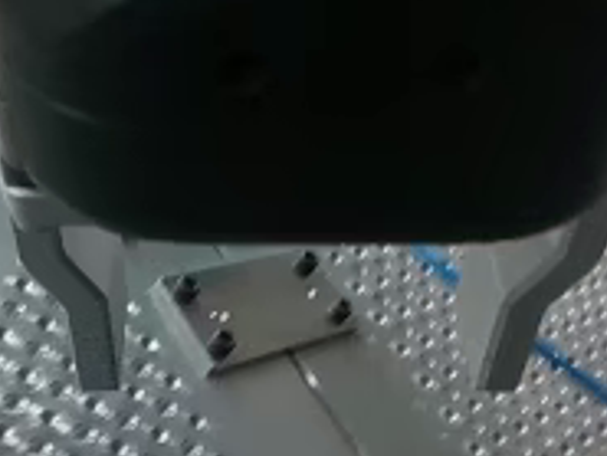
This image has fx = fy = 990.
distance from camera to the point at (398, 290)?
The distance from the camera to the point at (398, 290) is 20.9 inches.
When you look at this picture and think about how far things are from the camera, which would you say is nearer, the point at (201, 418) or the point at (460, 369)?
Of the point at (201, 418) and the point at (460, 369), the shallower in depth is the point at (201, 418).
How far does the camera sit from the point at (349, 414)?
The picture puts the point at (349, 414) at a depth of 17.5 inches.
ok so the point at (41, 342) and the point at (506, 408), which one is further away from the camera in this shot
When the point at (41, 342) and the point at (506, 408) are compared by camera distance, the farther is the point at (506, 408).
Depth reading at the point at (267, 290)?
The distance between the lens and the point at (267, 290) is 18.4 inches.
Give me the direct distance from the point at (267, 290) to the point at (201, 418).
The distance of the point at (267, 290) from the point at (201, 418) is about 3.5 inches.
